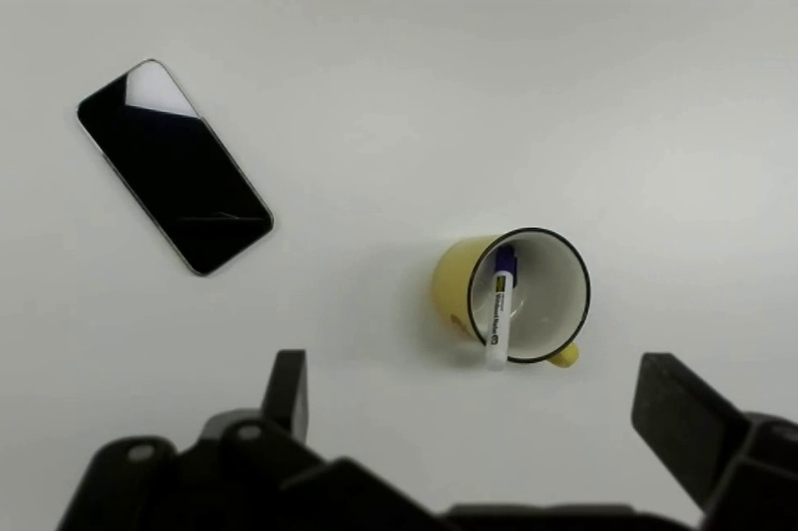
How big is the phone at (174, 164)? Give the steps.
Physical size ~ 14.9 cm
Endpoints: (113, 81), (239, 253)
Apparent size = sqrt((239 - 113)**2 + (253 - 81)**2) = 213 px
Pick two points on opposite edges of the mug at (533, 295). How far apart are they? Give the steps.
Physical size ~ 11.7 cm
Endpoints: (431, 285), (590, 301)
Apparent size = sqrt((590 - 431)**2 + (301 - 285)**2) = 160 px
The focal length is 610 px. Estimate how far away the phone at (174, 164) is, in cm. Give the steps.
Distance from the camera = focal length * physical size / apparent size = 610 * 14.9 / 213 = 42.7 cm
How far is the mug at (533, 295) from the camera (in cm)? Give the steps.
Distance from the camera = focal length * physical size / apparent size = 610 * 11.7 / 160 = 44.6 cm
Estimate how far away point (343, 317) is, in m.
0.487
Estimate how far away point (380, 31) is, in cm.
47.3
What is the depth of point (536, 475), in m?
0.542
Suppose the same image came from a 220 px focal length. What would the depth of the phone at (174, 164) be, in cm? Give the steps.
Distance from the camera = focal length * physical size / apparent size = 220 * 14.9 / 213 = 15.4 cm
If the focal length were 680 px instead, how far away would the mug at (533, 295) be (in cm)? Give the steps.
Distance from the camera = focal length * physical size / apparent size = 680 * 11.7 / 160 = 49.7 cm
